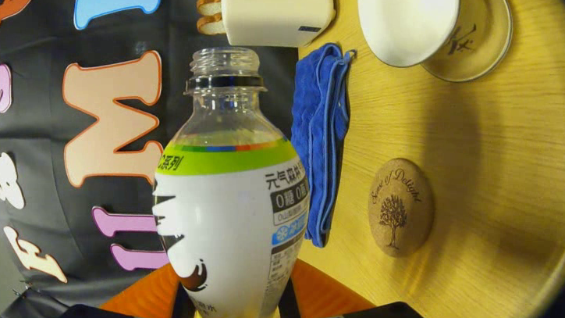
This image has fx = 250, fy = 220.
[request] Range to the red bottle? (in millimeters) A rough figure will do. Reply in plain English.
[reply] There isn't a red bottle in this view.
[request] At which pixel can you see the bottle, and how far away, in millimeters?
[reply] (230,217), 71 mm
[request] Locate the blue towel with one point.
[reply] (320,139)
